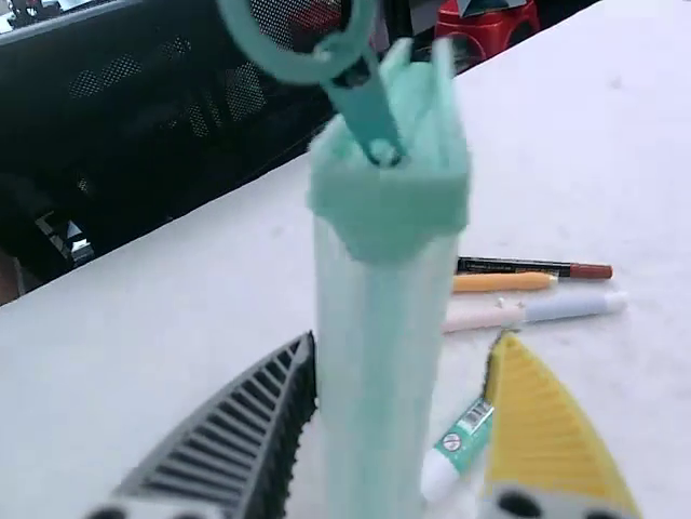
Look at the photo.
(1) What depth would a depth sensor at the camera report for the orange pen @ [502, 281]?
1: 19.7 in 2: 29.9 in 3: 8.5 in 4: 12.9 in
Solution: 4
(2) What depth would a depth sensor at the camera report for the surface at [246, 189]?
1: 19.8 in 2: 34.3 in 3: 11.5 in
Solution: 1
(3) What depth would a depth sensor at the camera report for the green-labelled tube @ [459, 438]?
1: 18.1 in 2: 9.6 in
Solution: 2
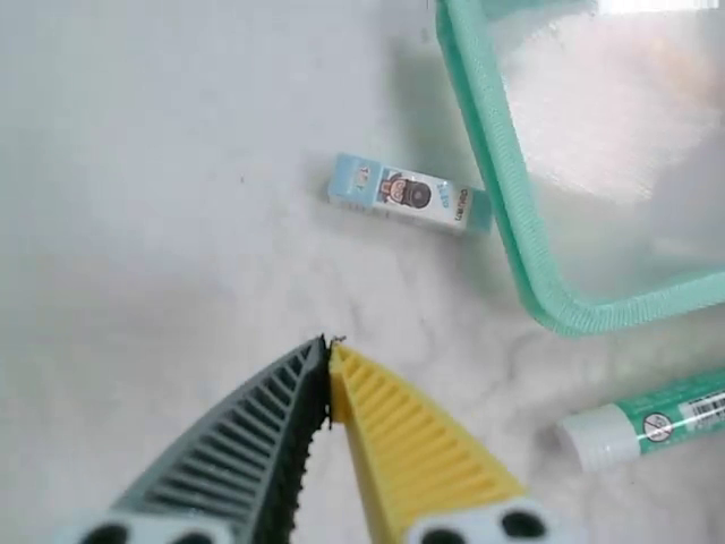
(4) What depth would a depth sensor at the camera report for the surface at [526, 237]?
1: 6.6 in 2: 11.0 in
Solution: 1
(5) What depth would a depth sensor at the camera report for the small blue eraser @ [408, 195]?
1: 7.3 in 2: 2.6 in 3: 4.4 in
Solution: 1
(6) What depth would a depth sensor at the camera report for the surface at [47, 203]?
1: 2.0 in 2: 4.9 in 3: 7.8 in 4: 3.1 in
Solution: 3
